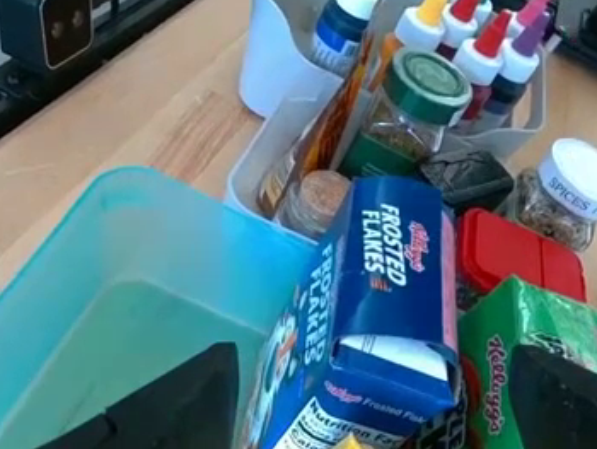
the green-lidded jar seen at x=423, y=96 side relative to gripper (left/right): right
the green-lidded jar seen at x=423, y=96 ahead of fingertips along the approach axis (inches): 7.0
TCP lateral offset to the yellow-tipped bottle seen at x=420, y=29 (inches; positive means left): -1.6
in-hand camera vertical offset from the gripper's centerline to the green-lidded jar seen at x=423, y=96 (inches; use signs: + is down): -1.7
